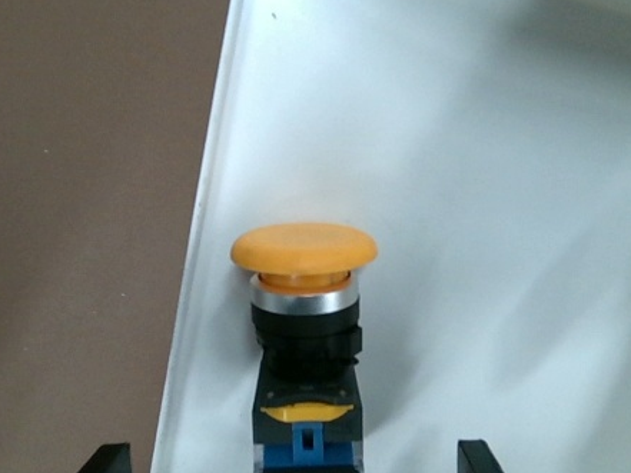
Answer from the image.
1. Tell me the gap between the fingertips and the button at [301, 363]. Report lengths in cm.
Roughly 3 cm.
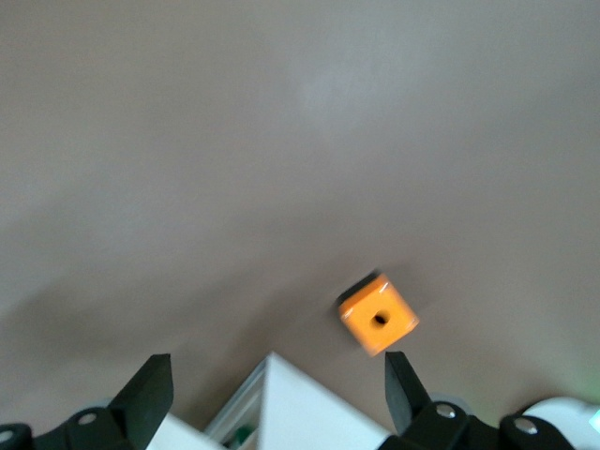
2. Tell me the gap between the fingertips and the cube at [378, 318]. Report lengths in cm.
Roughly 37 cm.
